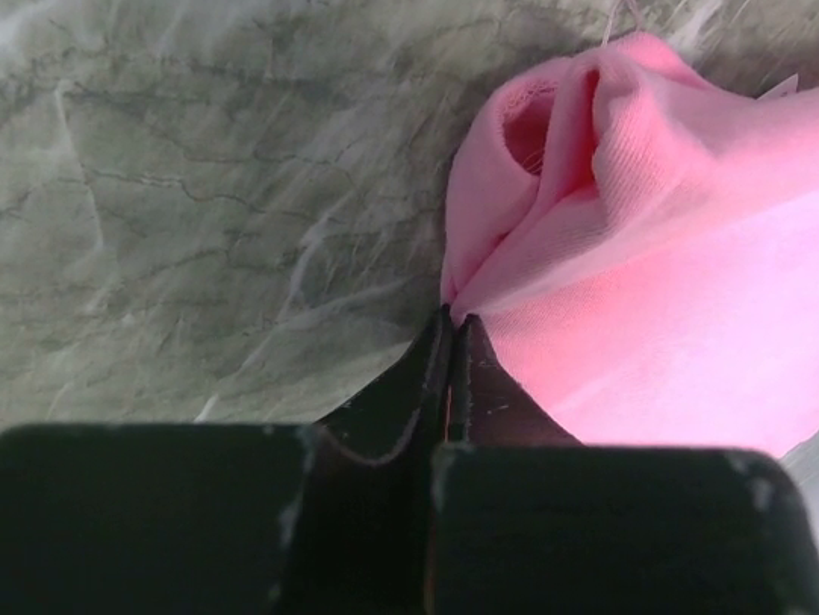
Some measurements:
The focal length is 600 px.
- How far forward of the tool tip is the pink cloth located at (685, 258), along the tool axis? Tell me briefly.
- Roughly 1.4 centimeters.
- To get my fingers lined up with the pink cloth, which way and how far do I move sideways? Tell me briefly.
- Should be 5.7 centimeters to the right.
